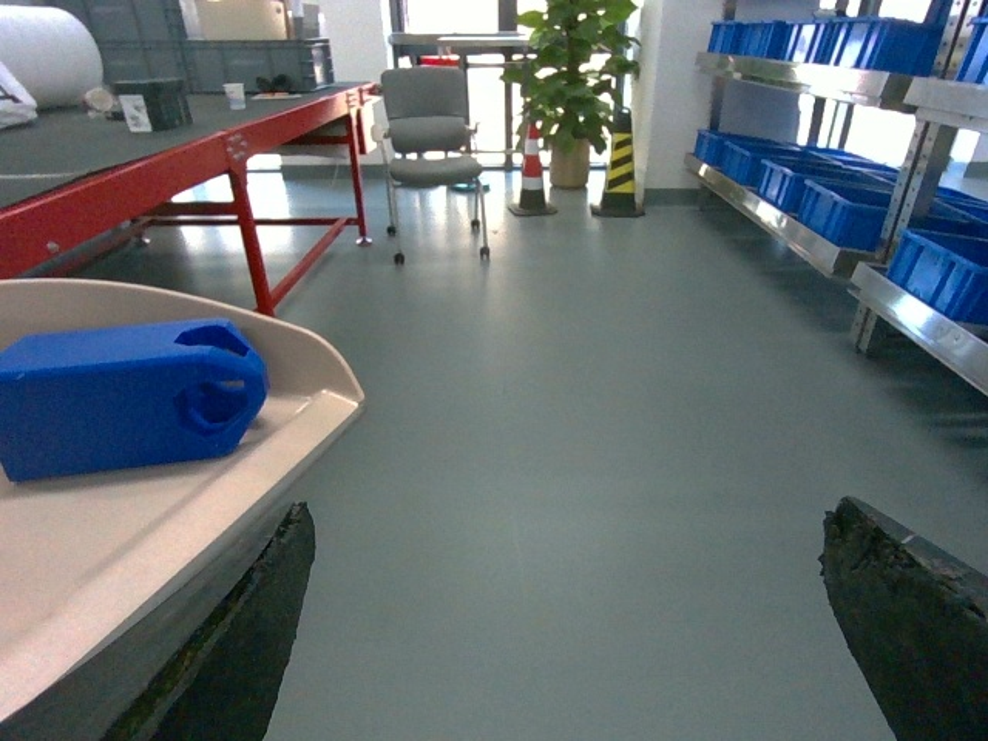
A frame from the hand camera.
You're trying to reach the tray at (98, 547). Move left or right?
Left

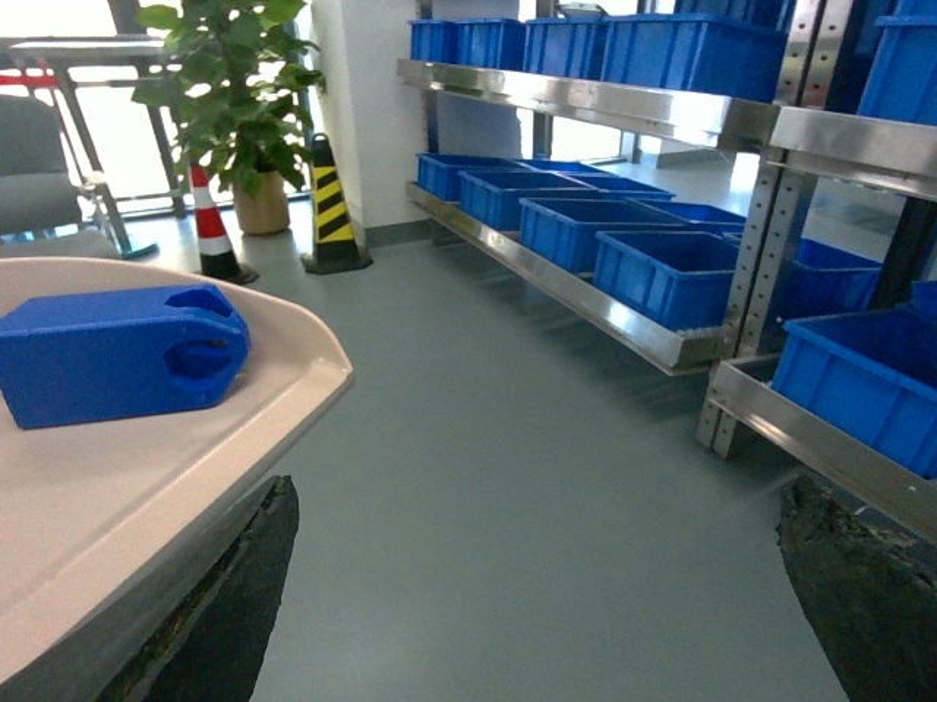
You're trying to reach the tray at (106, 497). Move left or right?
Left

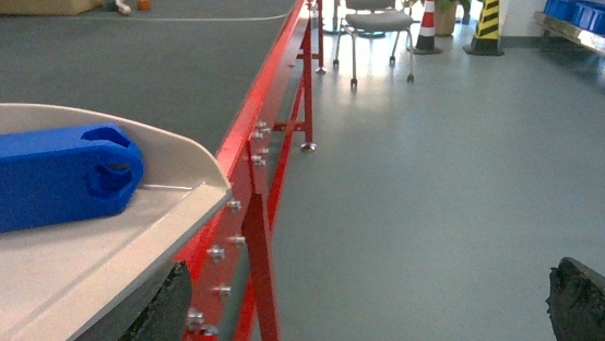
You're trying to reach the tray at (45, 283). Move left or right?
Left

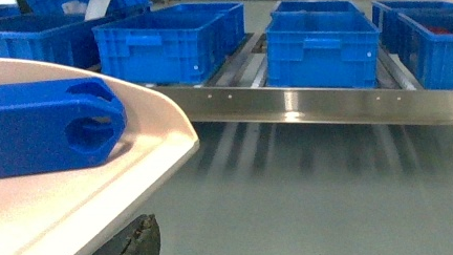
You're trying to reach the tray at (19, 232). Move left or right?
Left

